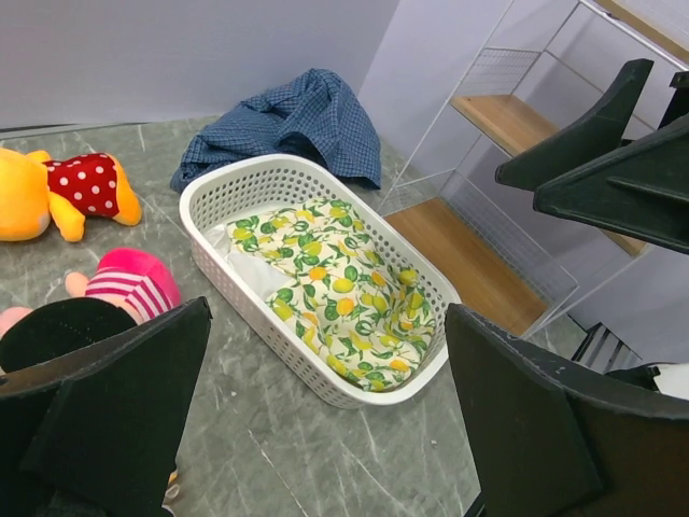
Would the gripper still be short of the orange plush toy after advancing 10 centimeters in the direction it points?
=> yes
Compared with the jaws, is the orange plush toy on the left or the right?
=> My answer: left.
